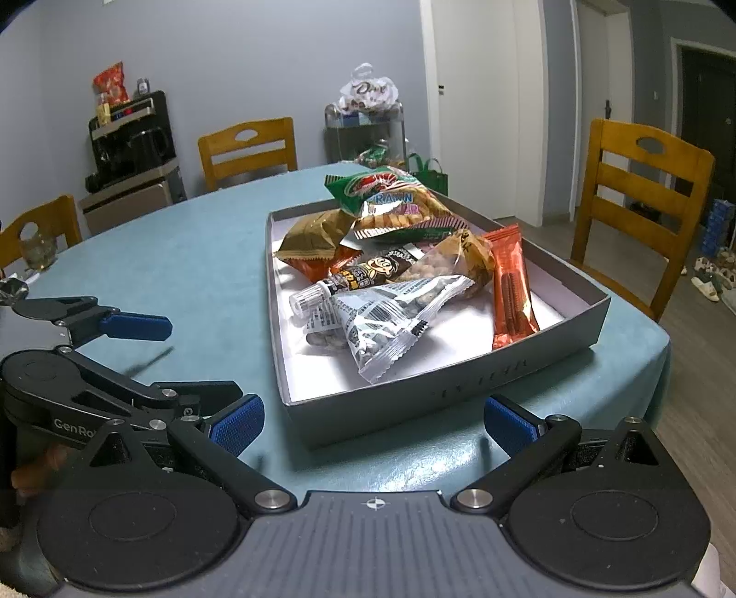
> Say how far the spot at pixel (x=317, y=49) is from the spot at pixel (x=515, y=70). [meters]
Roughly 1.395 meters.
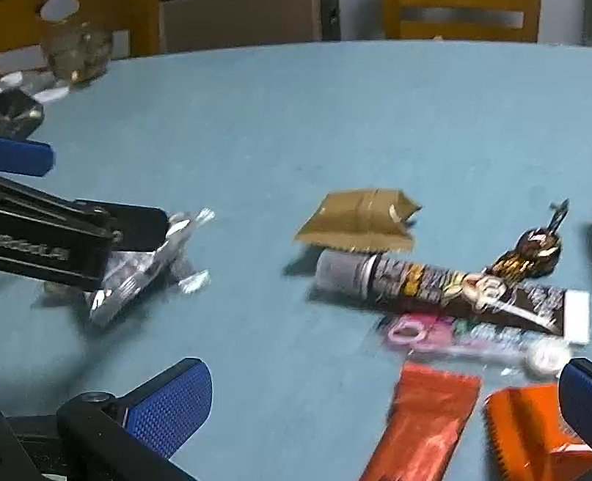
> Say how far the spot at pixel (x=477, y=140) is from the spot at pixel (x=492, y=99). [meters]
Roughly 0.105 meters.
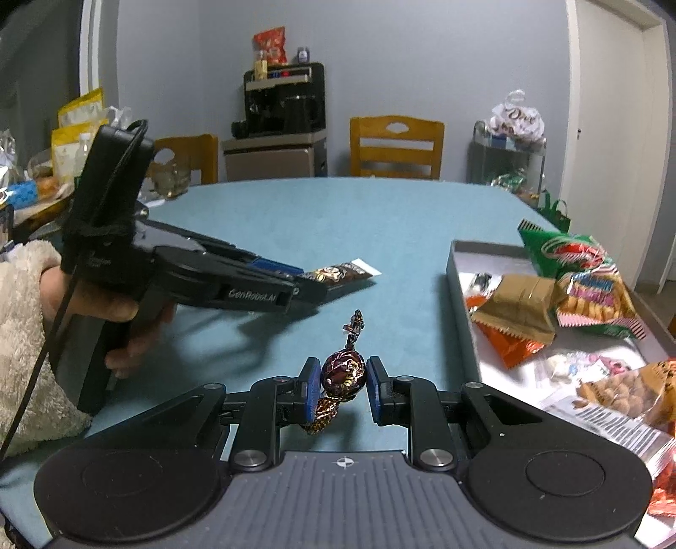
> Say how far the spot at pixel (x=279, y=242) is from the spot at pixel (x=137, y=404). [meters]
Roughly 0.278 meters.
